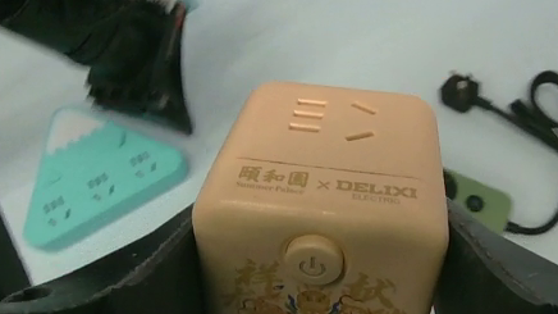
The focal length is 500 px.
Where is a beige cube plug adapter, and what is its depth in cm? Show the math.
Location: (323, 236)
Edges: (193, 207), (447, 240)
Size in pixels = √((447 - 193)² + (240 - 207)²) = 256 px
Real size ≈ 5.4 cm
Distance = focal length × real size / size in pixels = 500 × 5.4 / 256 = 10.5 cm
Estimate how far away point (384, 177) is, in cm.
11.1
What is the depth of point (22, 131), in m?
0.52
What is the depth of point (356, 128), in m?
0.12
